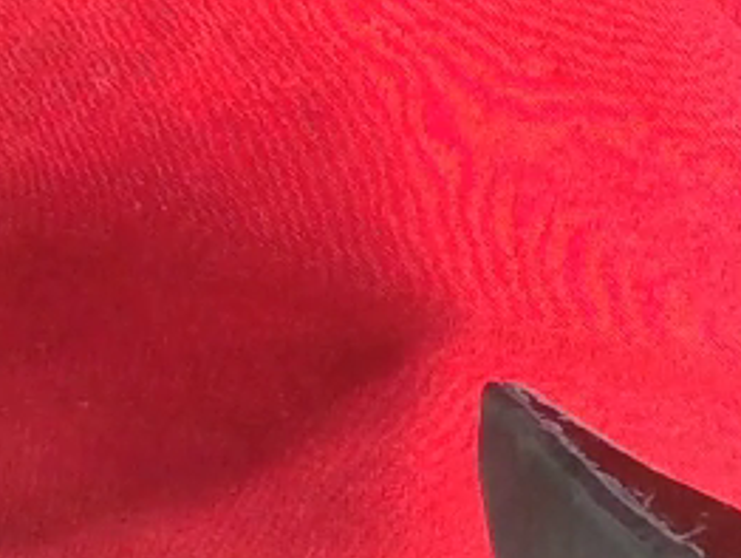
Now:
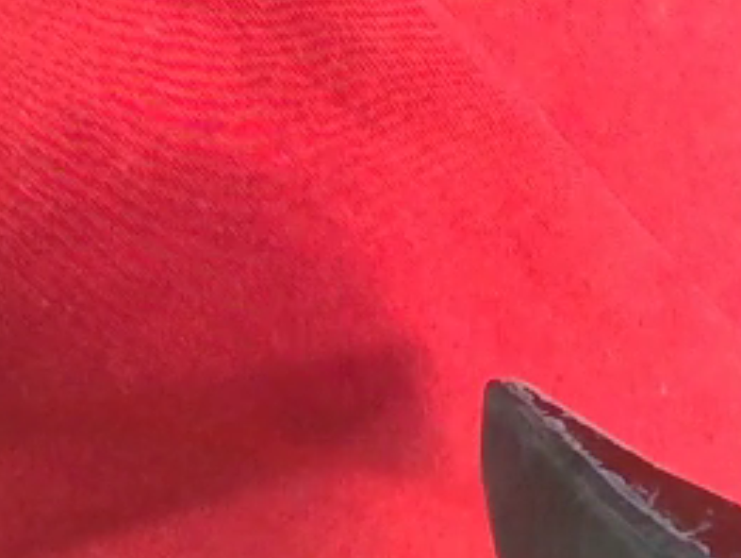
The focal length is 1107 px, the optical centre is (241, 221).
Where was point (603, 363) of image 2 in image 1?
hidden
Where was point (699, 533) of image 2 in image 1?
on the gripper
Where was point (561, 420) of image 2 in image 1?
on the gripper
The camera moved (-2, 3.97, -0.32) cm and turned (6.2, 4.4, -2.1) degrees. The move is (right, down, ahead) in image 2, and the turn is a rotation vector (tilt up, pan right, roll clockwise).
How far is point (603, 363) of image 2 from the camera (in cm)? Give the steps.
Match in image 1: hidden, so can't triangulate
Estimated depth ~ 18.8 cm
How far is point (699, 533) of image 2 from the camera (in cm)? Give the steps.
Match in image 1: it moves with the camera, so can't triangulate
Estimated depth ~ 9.1 cm
